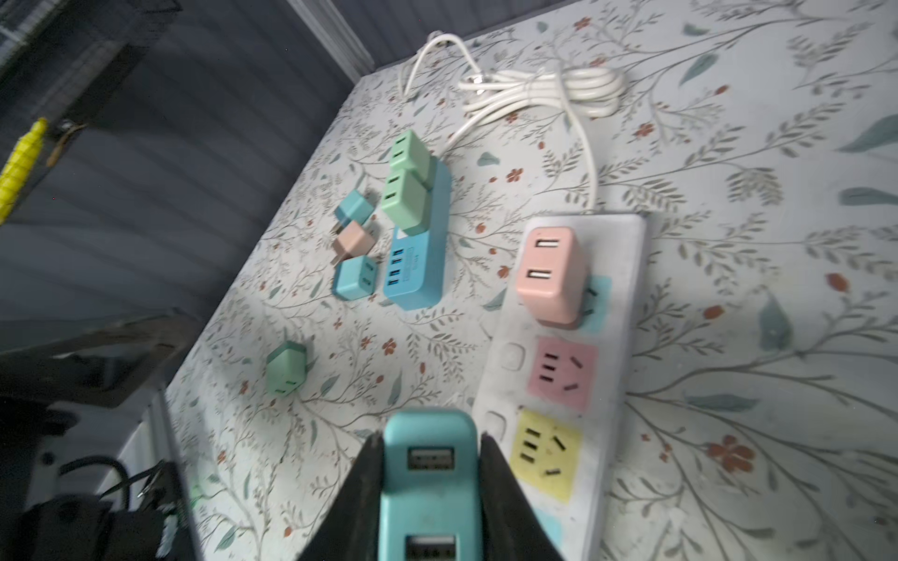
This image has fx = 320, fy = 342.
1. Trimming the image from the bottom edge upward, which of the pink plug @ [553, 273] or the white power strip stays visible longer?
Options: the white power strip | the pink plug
the pink plug
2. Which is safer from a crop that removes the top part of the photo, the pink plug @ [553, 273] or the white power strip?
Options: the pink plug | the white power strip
the white power strip
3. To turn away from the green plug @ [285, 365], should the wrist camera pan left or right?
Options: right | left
right
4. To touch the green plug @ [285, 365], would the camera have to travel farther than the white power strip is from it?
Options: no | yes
yes
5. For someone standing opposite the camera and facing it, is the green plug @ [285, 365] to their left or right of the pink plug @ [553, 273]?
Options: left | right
right
